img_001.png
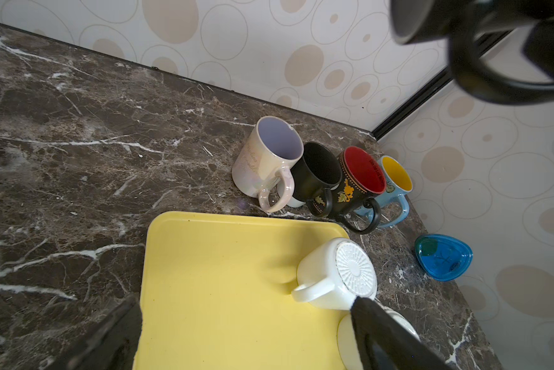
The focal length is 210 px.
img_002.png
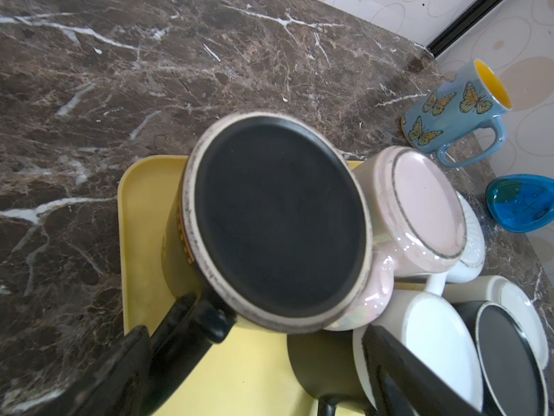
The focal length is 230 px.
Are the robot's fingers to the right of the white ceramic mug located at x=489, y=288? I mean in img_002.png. no
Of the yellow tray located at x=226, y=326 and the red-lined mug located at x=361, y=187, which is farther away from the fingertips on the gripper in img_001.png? the red-lined mug
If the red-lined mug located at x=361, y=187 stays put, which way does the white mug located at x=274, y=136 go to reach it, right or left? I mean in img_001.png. right
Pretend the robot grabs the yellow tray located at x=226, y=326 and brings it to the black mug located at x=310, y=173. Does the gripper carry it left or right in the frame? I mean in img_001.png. right
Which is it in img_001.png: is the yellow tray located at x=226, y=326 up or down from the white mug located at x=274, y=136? down
